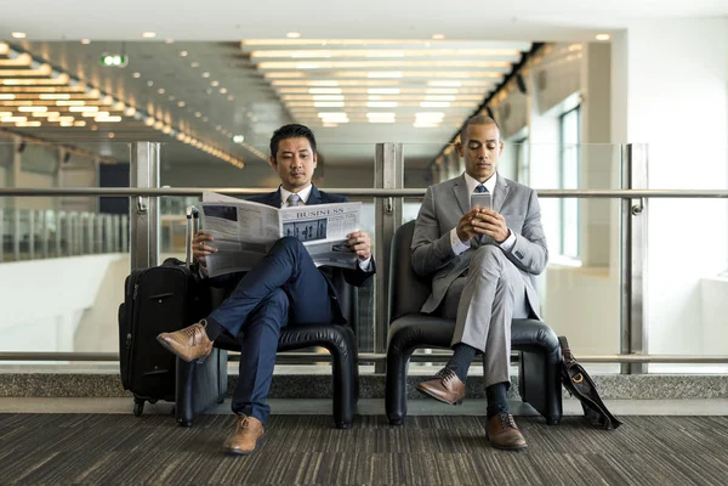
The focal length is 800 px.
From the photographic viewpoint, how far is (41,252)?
162 inches

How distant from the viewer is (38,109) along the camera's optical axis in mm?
14680

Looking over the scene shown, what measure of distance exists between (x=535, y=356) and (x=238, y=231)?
1323mm

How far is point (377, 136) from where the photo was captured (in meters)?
16.3

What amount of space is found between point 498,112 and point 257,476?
40.6 ft

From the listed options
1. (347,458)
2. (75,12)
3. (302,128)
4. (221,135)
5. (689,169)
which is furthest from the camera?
(221,135)

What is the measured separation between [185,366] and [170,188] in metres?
1.01

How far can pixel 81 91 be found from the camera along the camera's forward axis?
13258 millimetres

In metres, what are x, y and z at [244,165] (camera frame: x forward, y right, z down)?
(3.88, -0.58, -0.37)

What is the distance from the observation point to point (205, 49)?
10.9 m

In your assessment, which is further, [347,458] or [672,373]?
[672,373]

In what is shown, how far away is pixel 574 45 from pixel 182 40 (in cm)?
482

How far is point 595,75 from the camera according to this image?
9.39 metres

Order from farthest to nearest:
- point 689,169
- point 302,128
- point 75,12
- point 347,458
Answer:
point 75,12 > point 689,169 > point 302,128 > point 347,458

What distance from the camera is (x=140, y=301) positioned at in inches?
128

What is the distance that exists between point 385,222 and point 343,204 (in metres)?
0.77

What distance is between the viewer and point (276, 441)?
2928mm

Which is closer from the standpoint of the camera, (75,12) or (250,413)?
(250,413)

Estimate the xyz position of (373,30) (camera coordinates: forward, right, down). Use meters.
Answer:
(8.97, 0.10, -2.38)

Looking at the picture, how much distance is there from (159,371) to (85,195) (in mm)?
1054

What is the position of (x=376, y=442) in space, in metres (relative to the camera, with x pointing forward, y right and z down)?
(2.90, 0.05, 0.73)

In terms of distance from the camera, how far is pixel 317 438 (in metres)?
2.98

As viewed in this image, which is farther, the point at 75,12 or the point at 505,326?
the point at 75,12
